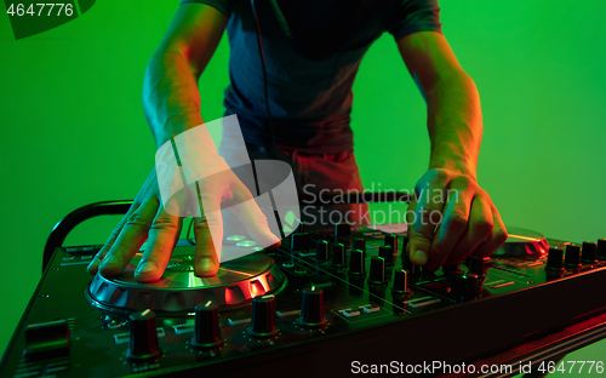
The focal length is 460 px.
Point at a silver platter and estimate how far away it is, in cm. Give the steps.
Location: (187, 285)
Endpoints: (87, 295), (281, 275)
Apparent size = sqrt((281 - 87)^2 + (295 - 275)^2) = 195 px
Physical size ≈ 15.3 cm
Distance = focal length * physical size / apparent size = 460 * 15.3 / 195 = 36.1 cm
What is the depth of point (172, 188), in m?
0.481
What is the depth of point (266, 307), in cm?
31.5
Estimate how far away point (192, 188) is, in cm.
48.5
